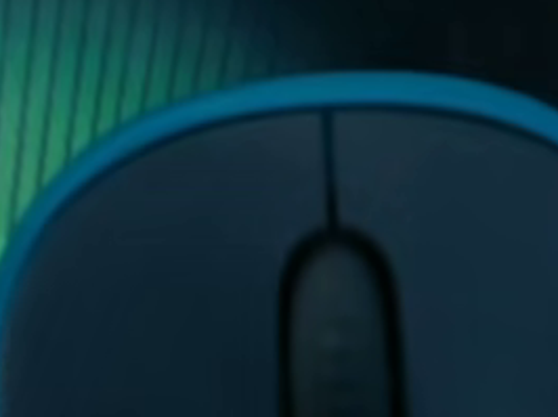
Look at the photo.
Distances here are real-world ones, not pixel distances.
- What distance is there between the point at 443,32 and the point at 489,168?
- around 3.7 in
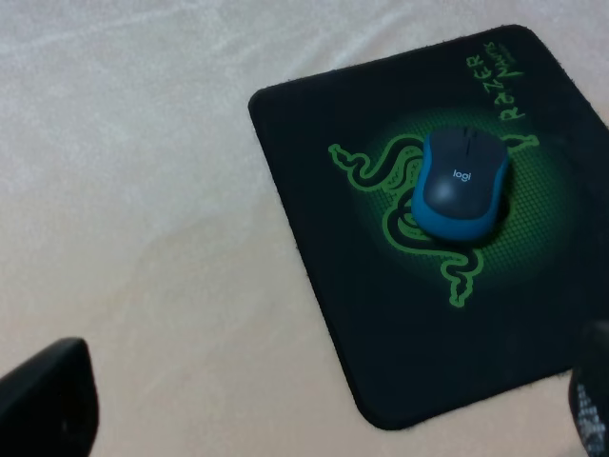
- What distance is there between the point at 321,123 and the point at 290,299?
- around 5.8 in
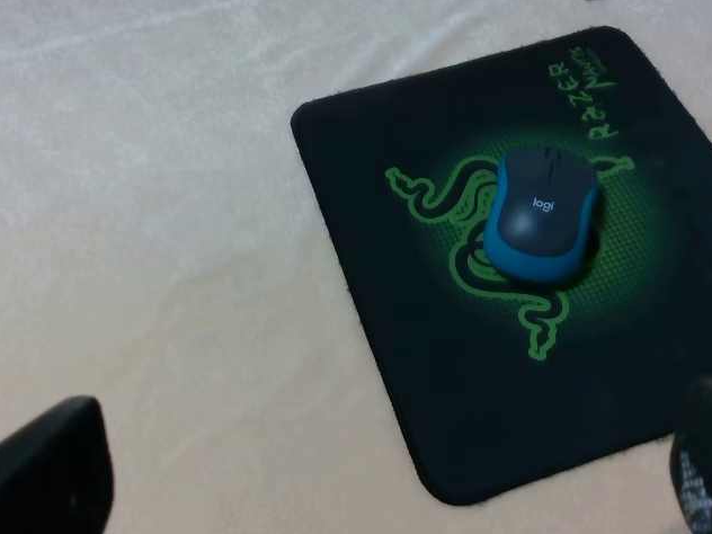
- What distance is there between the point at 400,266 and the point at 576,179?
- around 4.3 in
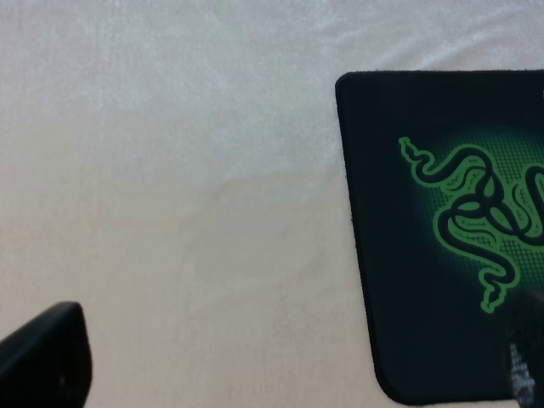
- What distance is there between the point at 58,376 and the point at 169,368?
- around 9.2 in
